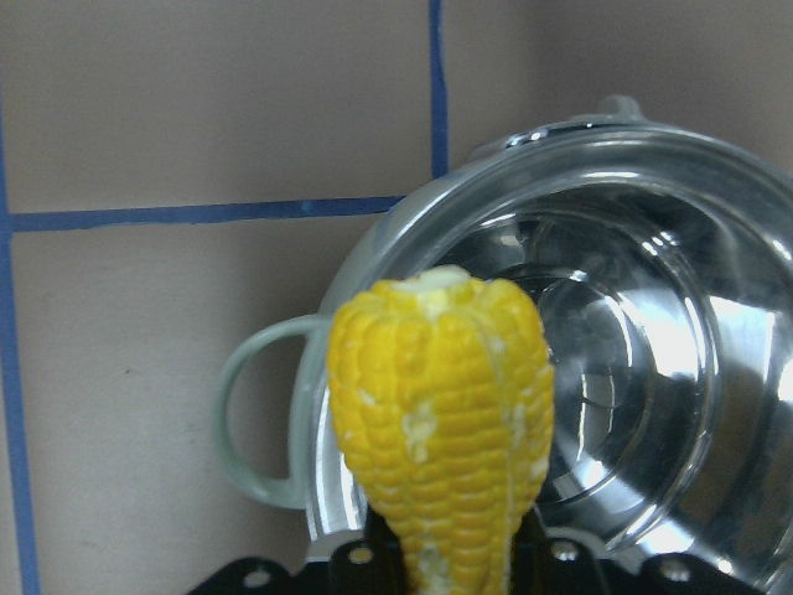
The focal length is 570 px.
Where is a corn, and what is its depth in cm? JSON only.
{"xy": [441, 372], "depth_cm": 11.1}
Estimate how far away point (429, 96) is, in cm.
32.4
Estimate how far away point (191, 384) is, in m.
0.321
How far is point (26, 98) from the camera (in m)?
0.299
